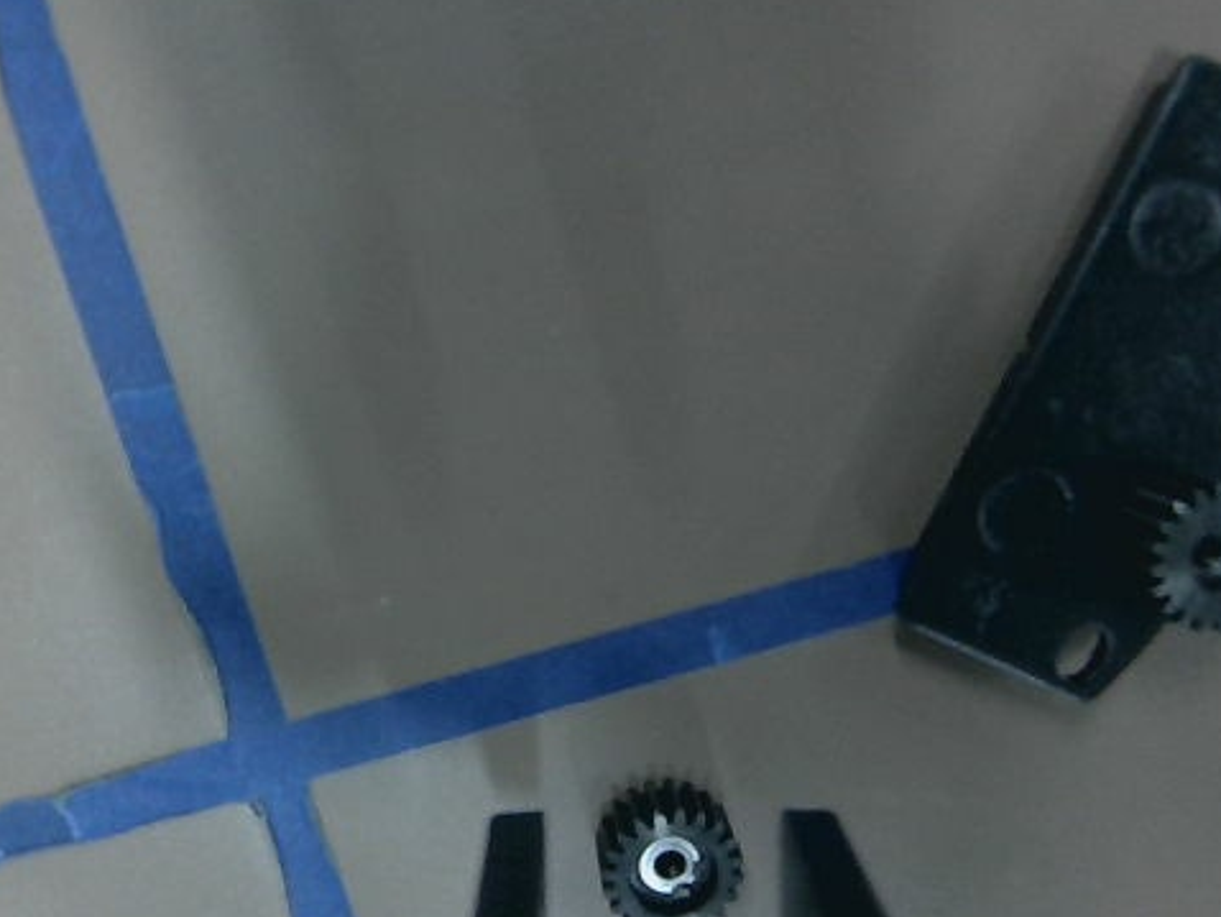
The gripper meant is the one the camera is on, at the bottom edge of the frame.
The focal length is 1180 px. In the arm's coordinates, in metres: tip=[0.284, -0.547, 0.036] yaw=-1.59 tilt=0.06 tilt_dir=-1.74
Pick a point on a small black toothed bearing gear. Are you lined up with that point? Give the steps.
Small black toothed bearing gear: at (670, 851)
Going straight down, the gripper lands at: (640, 797)
Offset right in the picture: about 0.004 m
Offset up in the picture: about -0.010 m
Picture right, in the arm's axes = (cos(yaw), sin(yaw)) = (cos(-1.59), sin(-1.59)) = (-0.019, -1.000)
Picture up, in the arm's axes = (-sin(yaw), cos(yaw)) = (1.000, -0.019)
Move = offset right * picture right + offset up * picture up = 0.004 * (-0.019, -1.000) + (-0.010) * (1.000, -0.019) = (-0.010, -0.004) m
Goal = tip + move = (0.284, -0.547) + (-0.010, -0.004) = (0.274, -0.551) m
Length of the move = sqrt((-0.010)^2 + (-0.004)^2) = 0.011 m
Lined up (within 0.02 m)? 0.011 < 0.02, so yes
